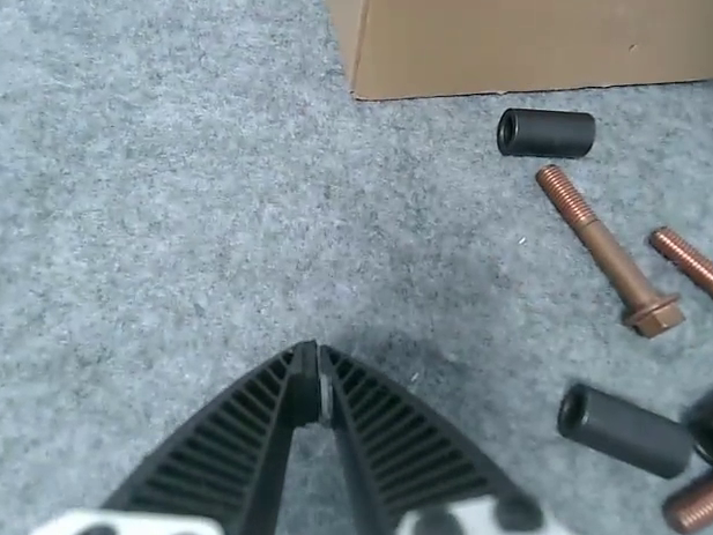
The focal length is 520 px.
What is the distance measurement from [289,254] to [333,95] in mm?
78

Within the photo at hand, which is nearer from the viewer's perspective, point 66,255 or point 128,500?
point 128,500

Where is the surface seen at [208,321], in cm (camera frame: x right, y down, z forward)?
(-4.8, 1.8, 17.0)

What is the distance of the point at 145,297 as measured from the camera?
0.559 feet

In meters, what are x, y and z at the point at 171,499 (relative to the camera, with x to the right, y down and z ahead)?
(-0.029, 0.036, 0.081)

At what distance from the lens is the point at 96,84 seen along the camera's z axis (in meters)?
0.204

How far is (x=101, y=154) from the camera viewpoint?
19.1 cm

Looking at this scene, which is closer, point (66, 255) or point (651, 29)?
point (66, 255)

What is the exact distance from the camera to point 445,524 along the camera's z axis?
0.243ft

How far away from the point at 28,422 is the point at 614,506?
0.585 feet

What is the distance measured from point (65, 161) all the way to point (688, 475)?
239 mm

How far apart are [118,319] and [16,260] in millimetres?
40

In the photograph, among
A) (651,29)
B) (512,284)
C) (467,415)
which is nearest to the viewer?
(467,415)

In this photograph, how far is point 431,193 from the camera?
8.07 inches

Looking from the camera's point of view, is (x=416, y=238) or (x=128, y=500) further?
(x=416, y=238)

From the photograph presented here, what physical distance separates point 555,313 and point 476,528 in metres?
0.131

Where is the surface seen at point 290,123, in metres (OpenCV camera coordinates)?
(-0.027, -0.058, 0.210)

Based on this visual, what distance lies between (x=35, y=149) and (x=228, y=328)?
0.098 metres

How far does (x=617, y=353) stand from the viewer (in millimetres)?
187

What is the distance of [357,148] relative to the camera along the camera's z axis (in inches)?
8.24

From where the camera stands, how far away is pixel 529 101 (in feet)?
0.768

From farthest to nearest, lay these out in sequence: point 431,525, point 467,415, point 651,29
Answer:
point 651,29, point 467,415, point 431,525

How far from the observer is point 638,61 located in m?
0.231
